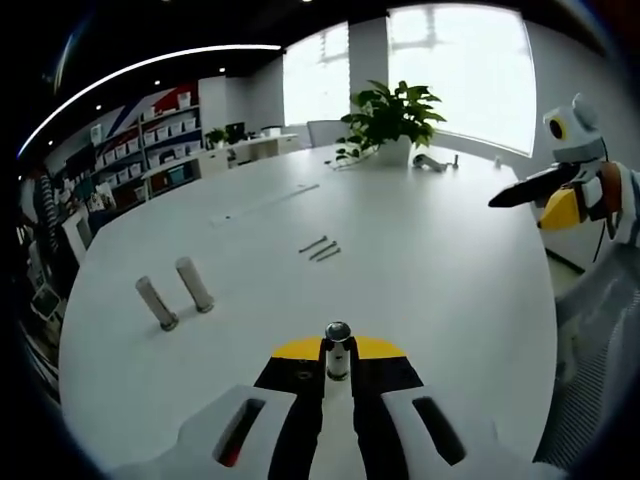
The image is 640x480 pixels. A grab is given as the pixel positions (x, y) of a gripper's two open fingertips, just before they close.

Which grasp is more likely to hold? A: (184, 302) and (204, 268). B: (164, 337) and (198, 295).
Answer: A

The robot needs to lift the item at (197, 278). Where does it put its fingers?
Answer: [[179, 285], [208, 282]]

